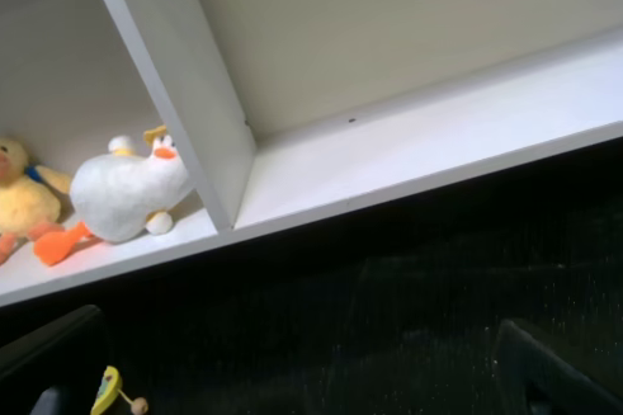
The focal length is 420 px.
(1) If the plush duckling near x=22, y=204 is to end up where the duck near x=128, y=187 is now, must it go left or right in the camera view?
Solution: Right.
(2) If the image were cropped to keep only x >= width / 2, would the duck near x=128, y=187 be cut out?
Solution: Yes.
(3) Suppose a sheet of paper hides the photo's left half. Would most of the plush duckling near x=22, y=204 be hidden?
Solution: Yes.
